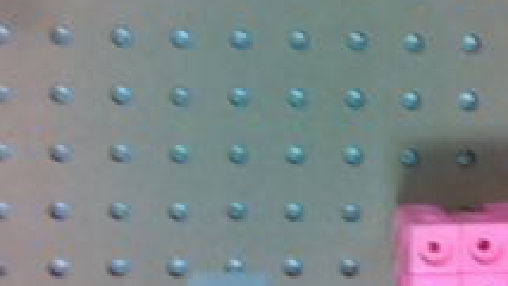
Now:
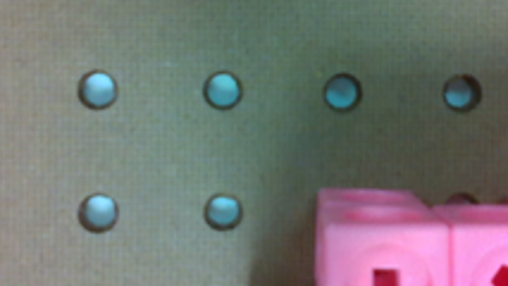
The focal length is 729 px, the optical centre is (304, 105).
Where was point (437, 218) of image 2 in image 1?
[453, 220]
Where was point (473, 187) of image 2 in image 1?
[470, 202]
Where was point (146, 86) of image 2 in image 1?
[317, 154]
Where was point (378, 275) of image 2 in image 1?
[430, 244]
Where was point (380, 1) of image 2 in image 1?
[428, 114]
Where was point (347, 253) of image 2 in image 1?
[416, 236]
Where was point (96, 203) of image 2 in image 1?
[292, 207]
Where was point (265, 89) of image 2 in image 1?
[373, 155]
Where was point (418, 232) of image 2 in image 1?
[446, 228]
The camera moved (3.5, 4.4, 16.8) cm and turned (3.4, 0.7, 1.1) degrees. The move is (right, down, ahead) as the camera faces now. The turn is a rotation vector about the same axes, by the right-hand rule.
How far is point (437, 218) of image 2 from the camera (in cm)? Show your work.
In image 1: (453, 220)
Lens distortion: small
Corrected for the turn = (453, 220) rotated by (-3.4, -0.7, -1.1) degrees = (448, 262)
Shift in y = 262 - 218 = 44 px
Pixels from centre = 262 - 105 = 157 px
Depth = (focal length · move down - pixels from centre · move ahead) / shift = (729 · 4.4 - 157 · 16.8) / 44 = (3207.6 - 2637.6) / 44 = 570 / 44 = 13.0 cm
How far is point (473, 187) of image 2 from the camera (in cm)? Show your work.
In image 1: (470, 202)
Lens distortion: small
Corrected for the turn = (470, 202) rotated by (-3.4, -0.7, -1.1) degrees = (464, 243)
Shift in y = 243 - 187 = 56 px
Pixels from centre = 243 - 105 = 138 px
Depth = (focal length · move down - pixels from centre · move ahead) / shift = (729 · 4.4 - 138 · 16.8) / 56 = (3207.6 - 2318.4) / 56 = 889.2 / 56 = 15.9 cm
